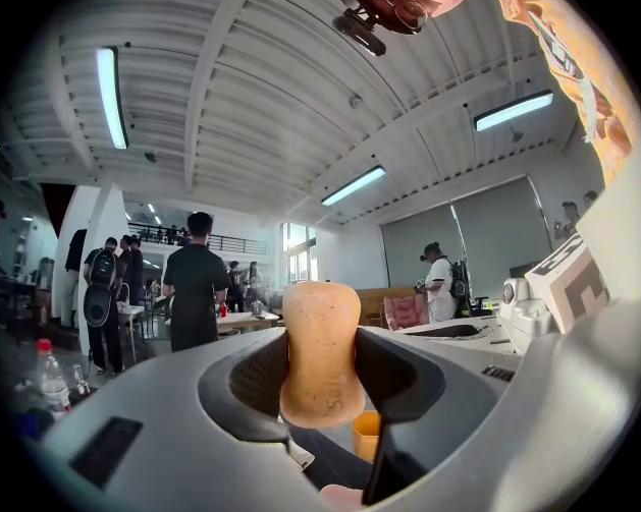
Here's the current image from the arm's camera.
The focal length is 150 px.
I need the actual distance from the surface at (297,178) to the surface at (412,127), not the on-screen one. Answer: ~2.05m.
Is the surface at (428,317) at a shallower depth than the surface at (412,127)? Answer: No.
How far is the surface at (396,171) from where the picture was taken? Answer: ~2.60m.
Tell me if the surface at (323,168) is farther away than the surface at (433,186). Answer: No.
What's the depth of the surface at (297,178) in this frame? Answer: ~2.69m.
